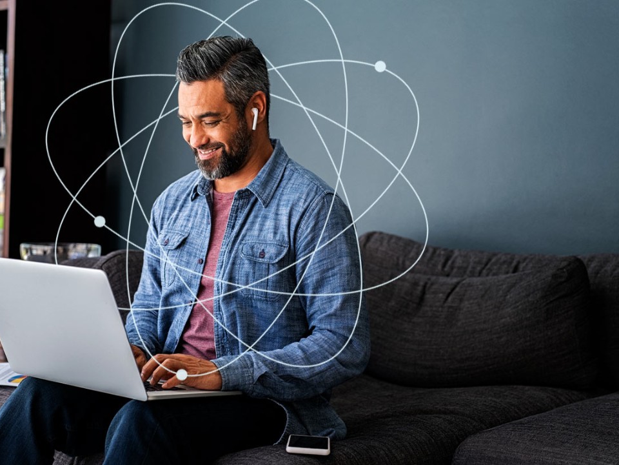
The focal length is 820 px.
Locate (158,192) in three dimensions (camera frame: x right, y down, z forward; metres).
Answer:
(-0.65, -0.17, 3.51)

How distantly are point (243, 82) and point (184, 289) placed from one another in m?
0.50

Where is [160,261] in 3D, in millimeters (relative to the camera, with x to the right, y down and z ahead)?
(-370, 71, 2017)

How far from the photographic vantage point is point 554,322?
7.42ft

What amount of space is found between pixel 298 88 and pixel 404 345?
3.97 feet

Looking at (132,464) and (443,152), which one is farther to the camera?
(443,152)

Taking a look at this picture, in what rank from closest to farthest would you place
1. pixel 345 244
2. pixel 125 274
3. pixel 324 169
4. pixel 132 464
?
pixel 132 464, pixel 345 244, pixel 125 274, pixel 324 169

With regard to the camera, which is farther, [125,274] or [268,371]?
[125,274]

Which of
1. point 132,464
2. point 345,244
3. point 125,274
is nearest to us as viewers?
point 132,464

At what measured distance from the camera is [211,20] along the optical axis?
336cm

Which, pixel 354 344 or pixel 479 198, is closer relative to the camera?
pixel 354 344

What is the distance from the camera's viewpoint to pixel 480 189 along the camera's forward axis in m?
2.82

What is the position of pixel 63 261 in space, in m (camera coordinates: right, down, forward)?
(-0.85, 0.10, 2.78)

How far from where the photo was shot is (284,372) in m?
1.63

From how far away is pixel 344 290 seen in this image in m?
1.71

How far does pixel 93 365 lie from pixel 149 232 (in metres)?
0.61

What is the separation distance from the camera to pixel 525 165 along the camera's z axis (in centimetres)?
274

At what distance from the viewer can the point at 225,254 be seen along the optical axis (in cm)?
185

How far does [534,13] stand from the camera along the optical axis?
2710 millimetres

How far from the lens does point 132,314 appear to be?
6.46ft

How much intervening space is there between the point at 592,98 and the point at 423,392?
110 cm

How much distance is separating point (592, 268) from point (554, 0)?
90 centimetres

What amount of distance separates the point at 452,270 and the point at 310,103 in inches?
37.4
